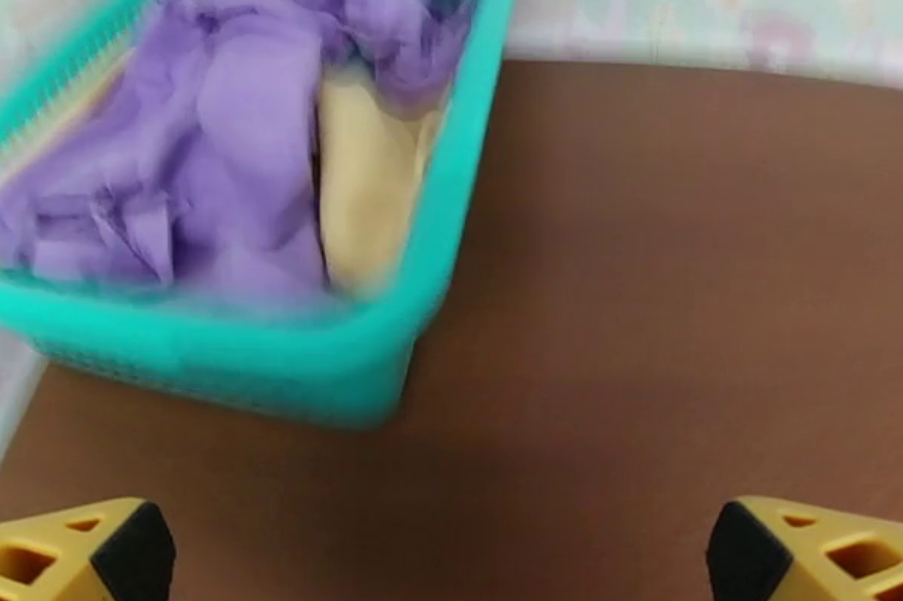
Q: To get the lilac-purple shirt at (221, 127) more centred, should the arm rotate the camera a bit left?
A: Yes
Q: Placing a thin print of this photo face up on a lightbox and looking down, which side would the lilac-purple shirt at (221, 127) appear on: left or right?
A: Left
